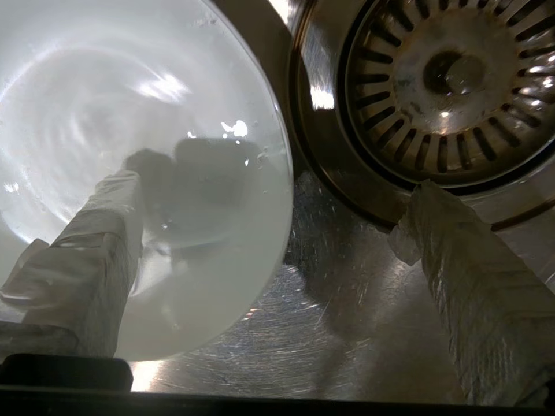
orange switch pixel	no orange switch in this image
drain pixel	(458,87)
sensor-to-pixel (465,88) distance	6.2 inches
